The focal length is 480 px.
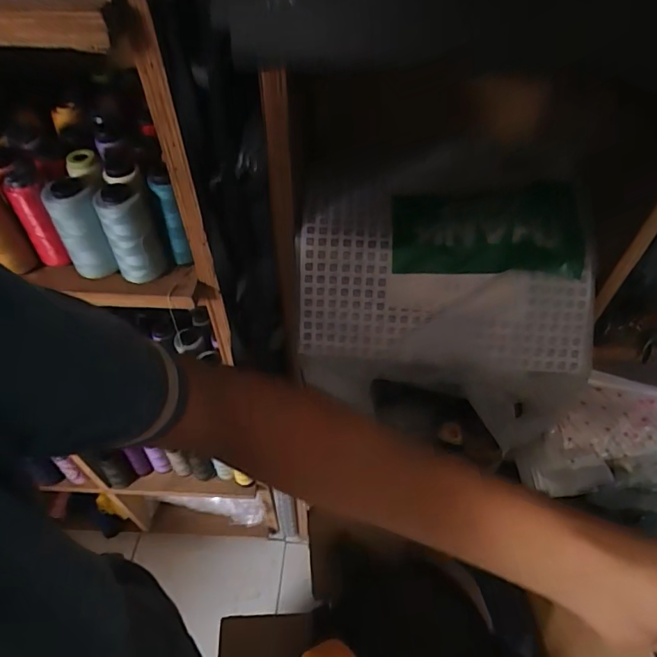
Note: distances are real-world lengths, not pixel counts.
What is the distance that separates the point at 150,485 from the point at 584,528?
3.288 ft

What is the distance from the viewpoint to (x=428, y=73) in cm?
33.1

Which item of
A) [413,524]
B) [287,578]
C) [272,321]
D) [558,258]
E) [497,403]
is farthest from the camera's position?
[287,578]

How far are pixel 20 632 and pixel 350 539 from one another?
0.42 meters

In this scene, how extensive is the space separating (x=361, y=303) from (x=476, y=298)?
0.12 m

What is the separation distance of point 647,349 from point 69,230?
2.121 feet

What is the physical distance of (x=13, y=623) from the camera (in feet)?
0.70

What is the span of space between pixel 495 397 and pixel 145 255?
1.356ft

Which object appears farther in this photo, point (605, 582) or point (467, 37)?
point (467, 37)

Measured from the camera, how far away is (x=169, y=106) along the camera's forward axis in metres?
0.41

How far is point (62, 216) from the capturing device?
19.37 inches

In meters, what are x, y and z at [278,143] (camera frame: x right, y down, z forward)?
(-0.040, -0.150, 0.392)

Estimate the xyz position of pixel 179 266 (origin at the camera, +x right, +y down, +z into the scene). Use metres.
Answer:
(-0.178, -0.074, 0.579)

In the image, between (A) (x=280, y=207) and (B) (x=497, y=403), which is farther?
(B) (x=497, y=403)

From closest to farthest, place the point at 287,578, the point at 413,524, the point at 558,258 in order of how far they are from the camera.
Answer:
the point at 413,524 < the point at 558,258 < the point at 287,578

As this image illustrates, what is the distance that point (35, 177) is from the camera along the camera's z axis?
0.53 meters

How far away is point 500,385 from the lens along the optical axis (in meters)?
0.52

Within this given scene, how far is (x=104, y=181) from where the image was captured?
0.51m

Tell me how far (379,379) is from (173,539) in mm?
1018

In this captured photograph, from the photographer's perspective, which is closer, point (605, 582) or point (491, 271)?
point (605, 582)

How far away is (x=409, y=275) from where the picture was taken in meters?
0.50

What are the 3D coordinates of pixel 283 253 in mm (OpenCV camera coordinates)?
(-51, -85, 547)

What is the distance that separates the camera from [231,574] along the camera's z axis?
1285 mm
